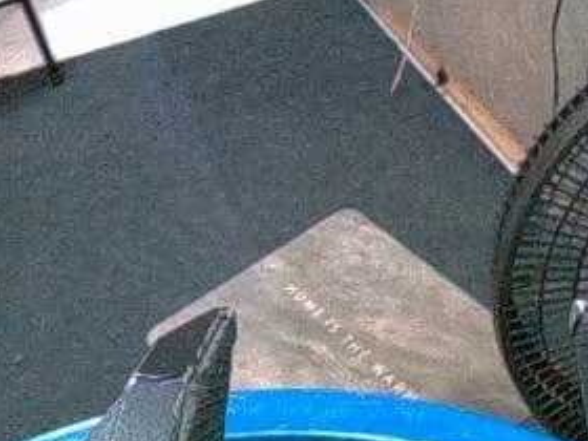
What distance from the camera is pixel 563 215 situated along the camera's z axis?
508mm

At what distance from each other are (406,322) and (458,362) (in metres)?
0.084

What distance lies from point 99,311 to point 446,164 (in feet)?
1.728

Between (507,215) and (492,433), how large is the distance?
1.101ft

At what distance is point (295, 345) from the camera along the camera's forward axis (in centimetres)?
104.8

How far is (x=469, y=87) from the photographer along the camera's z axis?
4.072 feet

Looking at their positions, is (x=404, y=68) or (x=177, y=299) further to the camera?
(x=404, y=68)

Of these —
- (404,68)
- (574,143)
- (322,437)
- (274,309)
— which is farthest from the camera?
(404,68)

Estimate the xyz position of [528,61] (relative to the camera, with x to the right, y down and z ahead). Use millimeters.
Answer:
(290, -196, 1058)

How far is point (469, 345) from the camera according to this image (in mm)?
1010

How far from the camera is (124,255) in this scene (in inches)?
47.07

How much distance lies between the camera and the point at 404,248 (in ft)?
3.703

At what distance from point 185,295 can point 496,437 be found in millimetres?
956

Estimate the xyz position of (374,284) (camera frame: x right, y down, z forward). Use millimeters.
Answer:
(104, 83, 1095)

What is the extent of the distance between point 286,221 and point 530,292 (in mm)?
693

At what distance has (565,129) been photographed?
19.15 inches

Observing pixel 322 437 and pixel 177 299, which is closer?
pixel 322 437

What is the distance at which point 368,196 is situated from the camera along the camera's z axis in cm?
121.3

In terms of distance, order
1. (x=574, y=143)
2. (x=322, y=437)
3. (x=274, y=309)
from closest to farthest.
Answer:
(x=322, y=437)
(x=574, y=143)
(x=274, y=309)

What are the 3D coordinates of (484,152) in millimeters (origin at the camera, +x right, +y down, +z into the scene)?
(275, -98, 1238)

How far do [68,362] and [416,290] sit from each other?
1.471ft

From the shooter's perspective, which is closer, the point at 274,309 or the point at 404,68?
the point at 274,309

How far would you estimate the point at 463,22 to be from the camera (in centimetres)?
118.2
